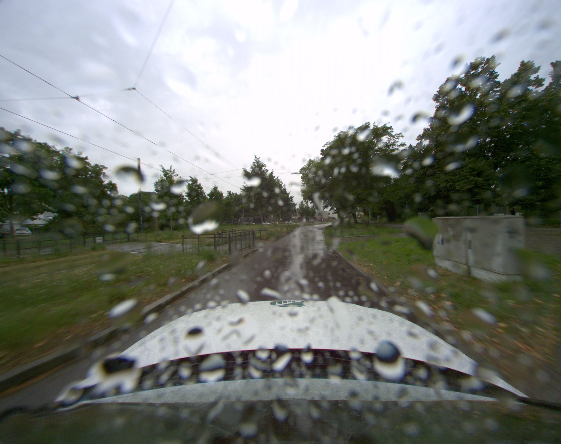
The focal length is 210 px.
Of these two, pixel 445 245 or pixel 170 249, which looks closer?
pixel 445 245

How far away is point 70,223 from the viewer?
80.2ft

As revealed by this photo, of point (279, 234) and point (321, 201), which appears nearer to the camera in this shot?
point (279, 234)

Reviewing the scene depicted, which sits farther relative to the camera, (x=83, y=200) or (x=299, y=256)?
(x=83, y=200)

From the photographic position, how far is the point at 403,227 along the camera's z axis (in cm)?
2101

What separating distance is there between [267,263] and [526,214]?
4200 cm

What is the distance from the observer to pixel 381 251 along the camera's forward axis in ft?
26.3

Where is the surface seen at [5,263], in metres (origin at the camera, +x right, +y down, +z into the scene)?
(-11.05, 1.66, 8.33)

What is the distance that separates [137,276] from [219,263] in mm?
2285

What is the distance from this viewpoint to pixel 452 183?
56.4 ft

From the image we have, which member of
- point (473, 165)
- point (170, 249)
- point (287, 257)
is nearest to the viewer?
point (170, 249)

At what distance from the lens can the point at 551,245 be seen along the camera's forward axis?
705 cm

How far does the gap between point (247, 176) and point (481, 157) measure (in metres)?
19.4

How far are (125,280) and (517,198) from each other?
78.2 ft

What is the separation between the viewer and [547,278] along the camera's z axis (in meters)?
4.08

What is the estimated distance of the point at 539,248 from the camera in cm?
666

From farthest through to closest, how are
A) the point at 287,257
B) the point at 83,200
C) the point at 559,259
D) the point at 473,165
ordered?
1. the point at 83,200
2. the point at 473,165
3. the point at 287,257
4. the point at 559,259

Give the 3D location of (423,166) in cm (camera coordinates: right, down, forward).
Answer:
(1340, -516, 2020)

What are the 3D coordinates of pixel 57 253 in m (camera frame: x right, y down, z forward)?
(-11.19, 1.57, 10.36)

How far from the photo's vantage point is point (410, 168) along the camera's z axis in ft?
77.9

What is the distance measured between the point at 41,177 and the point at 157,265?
27298mm

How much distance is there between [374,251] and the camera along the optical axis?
26.4 ft

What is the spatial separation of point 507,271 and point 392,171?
73.3 ft
